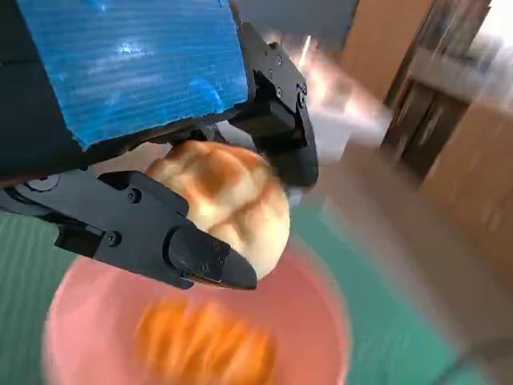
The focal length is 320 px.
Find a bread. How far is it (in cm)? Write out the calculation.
Pixel: (198, 345)
Endpoints: (137, 338), (274, 348)
Apparent size = √((274 − 137)² + (348 − 338)²) = 137 px
True size ≈ 11.1 cm
Distance from the camera = focal length × true size ÷ apparent size = 320 × 11.1 ÷ 137 = 25.9 cm
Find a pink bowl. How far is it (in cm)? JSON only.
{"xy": [100, 301], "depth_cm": 21.5}
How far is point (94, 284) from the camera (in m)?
0.211
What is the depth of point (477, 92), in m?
2.342
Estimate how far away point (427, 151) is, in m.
2.672
